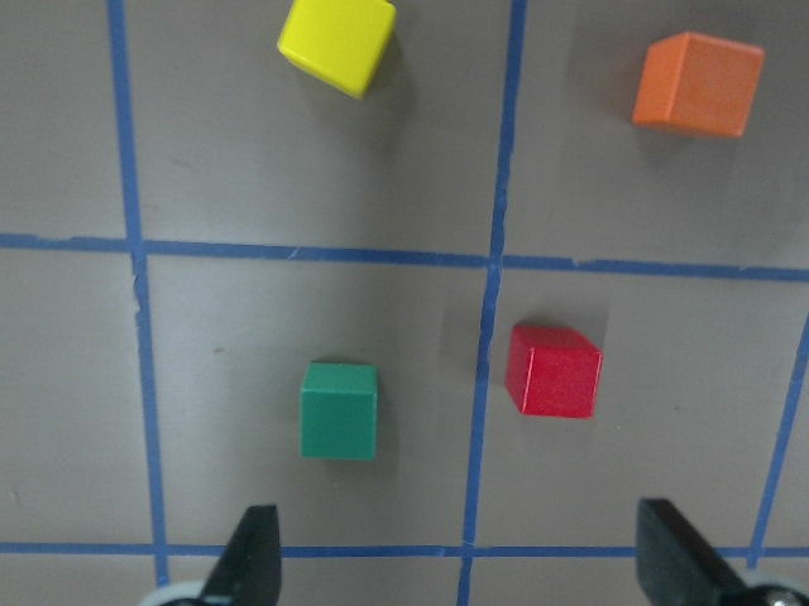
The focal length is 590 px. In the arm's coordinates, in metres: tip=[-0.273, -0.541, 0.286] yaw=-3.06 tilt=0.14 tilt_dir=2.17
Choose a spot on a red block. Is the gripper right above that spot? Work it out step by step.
Red block: pixel (553, 369)
Where the gripper would land: (399, 292)
Offset right in the picture ≈ 0.105 m
Offset up in the picture ≈ -0.051 m
Picture right, in the arm's axes = (cos(yaw), sin(yaw)) = (cos(-3.06), sin(-3.06)) = (-0.997, -0.082)
Picture up, in the arm's axes = (-sin(yaw), cos(yaw)) = (0.082, -0.997)
Move = offset right × picture right + offset up × picture up = 0.105 × (-0.997, -0.082) + (-0.051) × (0.082, -0.997) = (-0.109, 0.042) m
Target = tip + move = (-0.273, -0.541) + (-0.109, 0.042) = (-0.382, -0.499) m
Distance to move = √((-0.109)² + 0.042²) = 0.117 m
Lined up (within 0.02 m)? 0.117 ≥ 0.02, so no
